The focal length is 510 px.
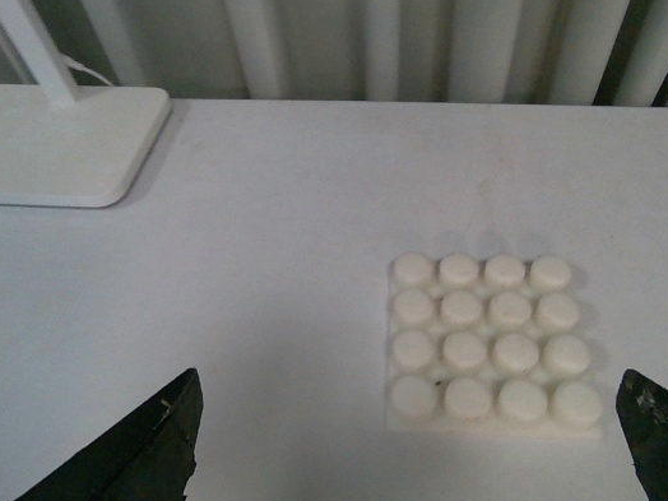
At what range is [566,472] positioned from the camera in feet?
0.86

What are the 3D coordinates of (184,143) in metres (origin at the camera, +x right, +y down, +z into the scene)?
(-0.138, -0.099, 0.481)

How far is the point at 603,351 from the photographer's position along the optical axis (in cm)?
30.6

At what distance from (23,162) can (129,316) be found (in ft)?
0.67

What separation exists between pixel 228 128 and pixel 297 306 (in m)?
0.22

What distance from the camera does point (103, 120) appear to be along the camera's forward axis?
19.04 inches

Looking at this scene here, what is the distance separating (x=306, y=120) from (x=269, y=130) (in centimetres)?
3.7

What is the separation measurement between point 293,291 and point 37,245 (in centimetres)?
20.8

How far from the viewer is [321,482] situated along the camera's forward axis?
27.1 cm

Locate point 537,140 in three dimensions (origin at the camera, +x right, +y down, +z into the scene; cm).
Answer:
(18.1, -9.8, 44.6)

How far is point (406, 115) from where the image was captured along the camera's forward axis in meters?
0.48

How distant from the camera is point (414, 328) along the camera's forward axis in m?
0.33

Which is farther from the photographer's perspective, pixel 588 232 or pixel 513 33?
pixel 513 33

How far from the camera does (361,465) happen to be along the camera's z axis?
0.900ft

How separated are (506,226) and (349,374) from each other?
6.70 inches

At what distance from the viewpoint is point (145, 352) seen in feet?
1.09

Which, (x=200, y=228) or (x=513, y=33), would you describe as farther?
(x=513, y=33)

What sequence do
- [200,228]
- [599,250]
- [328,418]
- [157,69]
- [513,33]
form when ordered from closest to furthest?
[328,418]
[599,250]
[200,228]
[513,33]
[157,69]

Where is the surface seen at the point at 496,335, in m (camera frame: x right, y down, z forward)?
(0.105, 0.055, 0.322)

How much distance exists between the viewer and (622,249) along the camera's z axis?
1.175 feet

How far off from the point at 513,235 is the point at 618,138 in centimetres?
16.0

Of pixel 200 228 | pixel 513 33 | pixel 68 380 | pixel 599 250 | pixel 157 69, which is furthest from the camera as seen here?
pixel 157 69

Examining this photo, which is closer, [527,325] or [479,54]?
[527,325]
